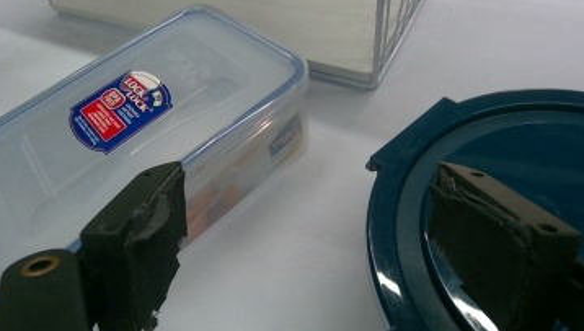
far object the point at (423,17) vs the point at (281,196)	The point at (423,17).
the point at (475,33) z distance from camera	0.294 m.
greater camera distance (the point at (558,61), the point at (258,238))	The point at (558,61).
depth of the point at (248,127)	0.187 m.
